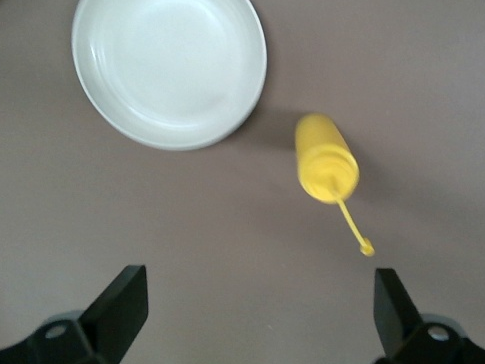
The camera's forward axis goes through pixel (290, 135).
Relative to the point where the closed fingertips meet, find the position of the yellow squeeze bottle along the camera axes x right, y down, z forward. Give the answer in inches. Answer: 1.5, -1.5, 5.6
